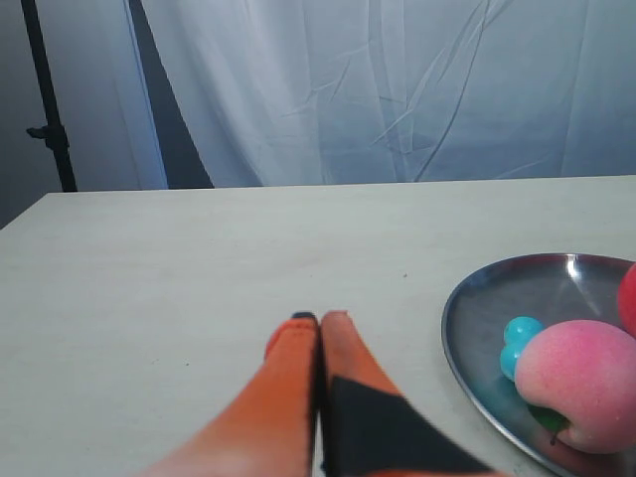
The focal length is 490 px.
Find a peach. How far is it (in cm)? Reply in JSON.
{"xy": [574, 370], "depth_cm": 27.8}
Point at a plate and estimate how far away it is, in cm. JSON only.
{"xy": [549, 287], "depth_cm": 43.8}
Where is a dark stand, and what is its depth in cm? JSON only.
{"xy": [54, 134], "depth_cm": 61.3}
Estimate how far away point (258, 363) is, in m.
0.38
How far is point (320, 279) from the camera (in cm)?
47.8
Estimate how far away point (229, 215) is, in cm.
61.9
